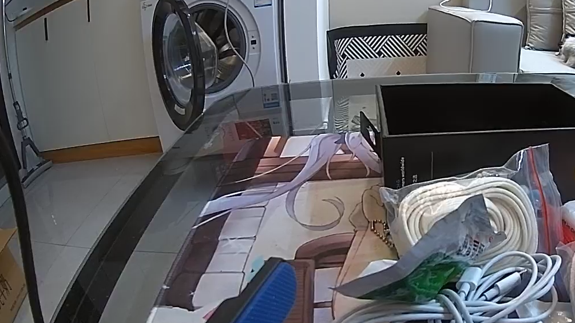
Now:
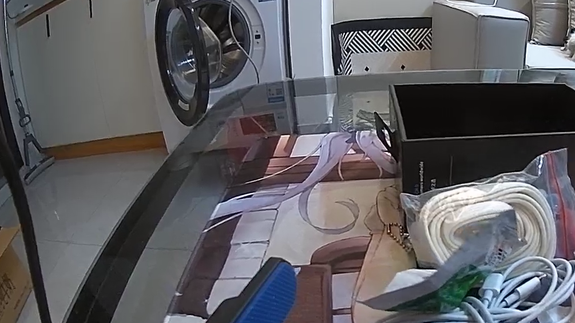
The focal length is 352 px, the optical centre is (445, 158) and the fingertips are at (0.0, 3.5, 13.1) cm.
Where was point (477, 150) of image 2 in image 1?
[458, 146]
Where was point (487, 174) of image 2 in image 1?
[467, 168]
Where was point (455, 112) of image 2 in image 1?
[440, 111]
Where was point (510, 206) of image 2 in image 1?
[487, 198]
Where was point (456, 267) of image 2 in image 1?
[425, 253]
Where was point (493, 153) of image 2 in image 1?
[476, 150]
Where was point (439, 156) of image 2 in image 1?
[420, 152]
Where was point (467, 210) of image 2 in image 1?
[446, 203]
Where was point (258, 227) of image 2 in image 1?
[246, 224]
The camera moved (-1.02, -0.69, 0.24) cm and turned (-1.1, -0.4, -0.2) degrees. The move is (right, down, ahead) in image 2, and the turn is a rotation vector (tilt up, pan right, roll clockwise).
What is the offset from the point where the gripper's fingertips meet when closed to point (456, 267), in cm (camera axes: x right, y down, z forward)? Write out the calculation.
Same point in image 1: (425, 253)
Lens distortion: small
With the camera's turn undone = (425, 253) rotated by (1.1, 0.4, 0.2) degrees = (427, 246)
Parallax in x = 427 − 456 = -29 px
Pixels from centre = 427 − 445 = -18 px
Depth = (focal length × move right − pixels from centre × move ahead) / parallax = (352 × (-1.02) − (-18) × 0.24) / (-29) = (-359.04 − (-4.32)) / (-29) = -354.72 / (-29) = 12.2 cm
Right of the camera = (x − centre x) × depth / focal length = (456 − 445) × 12.2 / 352 = 0.4 cm
Down from the camera = (y − centre y) × depth / focal length = (267 − 158) × 12.2 / 352 = 3.8 cm
From the fingertips = (right, down, depth) − fingertips = (0.4, 3.8, 12.2) − (0.0, 3.5, 13.1) = (0.4, 0.3, -0.9) cm
Would closing now pinch that exact spot? yes
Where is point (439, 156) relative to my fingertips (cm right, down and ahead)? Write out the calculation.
Same point in image 1: (420, 152)
Lens distortion: small
With the camera's turn undone = (420, 152) rotated by (1.1, 0.4, 0.2) degrees = (422, 145)
Parallax in x = 422 − 439 = -17 px
Pixels from centre = 422 − 445 = -23 px
Depth = (focal length × move right − pixels from centre × move ahead) / parallax = (352 × (-1.02) − (-23) × 0.24) / (-17) = (-359.04 − (-5.52)) / (-17) = -353.52 / (-17) = 20.8 cm
Right of the camera = (x − centre x) × depth / focal length = (439 − 445) × 20.8 / 352 = -0.4 cm
Down from the camera = (y − centre y) × depth / focal length = (156 − 158) × 20.8 / 352 = -0.1 cm
From the fingertips = (right, down, depth) − fingertips = (-0.4, -0.1, 20.8) − (0.0, 3.5, 13.1) = (-0.4, -3.6, 7.7) cm
Would closing now pinch that exact spot? no
